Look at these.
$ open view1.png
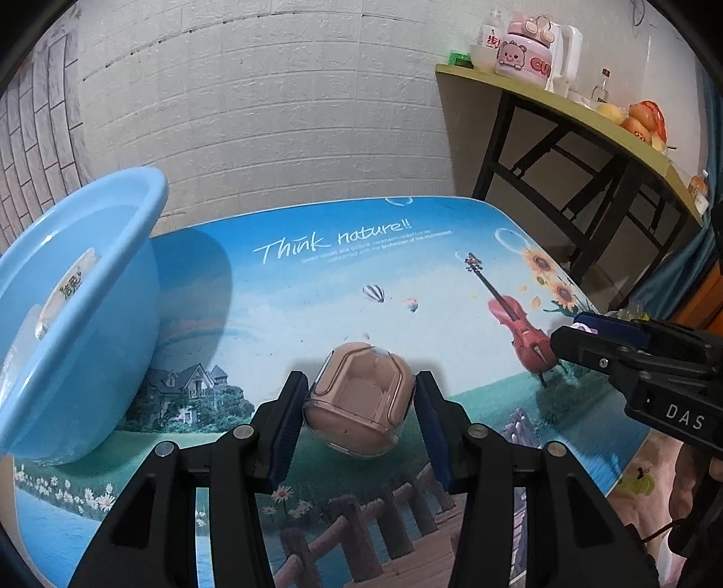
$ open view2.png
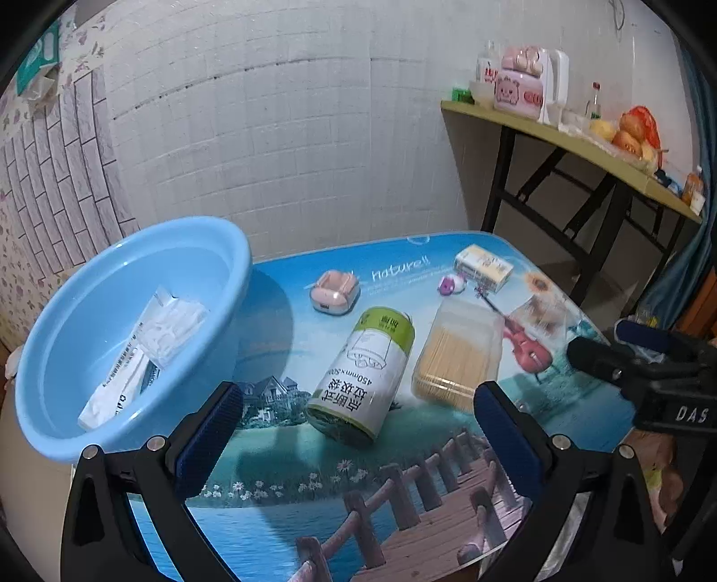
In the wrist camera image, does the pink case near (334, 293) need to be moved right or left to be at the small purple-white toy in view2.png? right
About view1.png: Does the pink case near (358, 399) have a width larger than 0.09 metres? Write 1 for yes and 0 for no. 0
